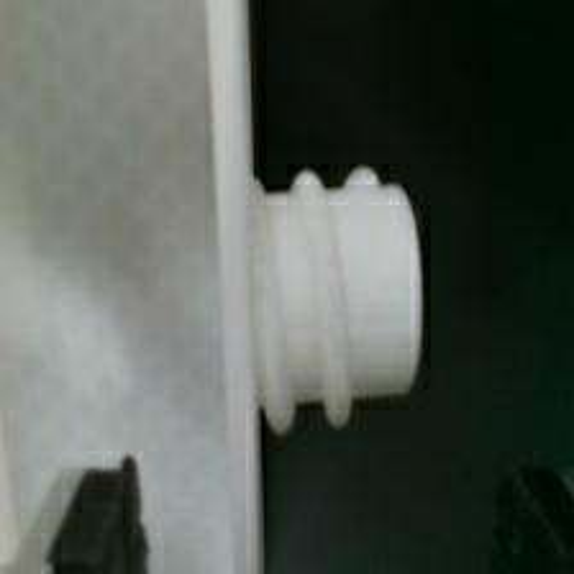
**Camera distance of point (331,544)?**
Around 4.5 inches.

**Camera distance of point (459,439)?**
Around 4.4 inches.

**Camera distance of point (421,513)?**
Around 4.6 inches.

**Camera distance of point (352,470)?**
Around 4.4 inches.

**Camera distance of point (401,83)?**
Around 3.7 inches.

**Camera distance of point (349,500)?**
Around 4.4 inches.

